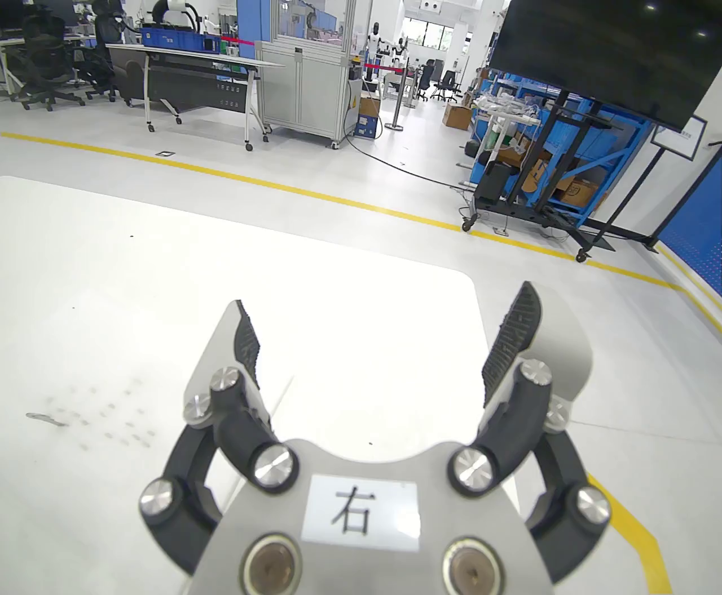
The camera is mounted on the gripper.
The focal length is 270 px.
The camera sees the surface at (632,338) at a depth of 1.40 metres.
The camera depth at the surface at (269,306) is 0.37 metres.
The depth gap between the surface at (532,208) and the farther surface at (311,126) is 0.85 metres.
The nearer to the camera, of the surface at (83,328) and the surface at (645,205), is the surface at (83,328).
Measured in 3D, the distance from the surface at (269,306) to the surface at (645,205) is 3.29 metres.
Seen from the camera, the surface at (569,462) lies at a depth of 0.07 metres.
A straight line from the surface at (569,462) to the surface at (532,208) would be 2.68 metres long.
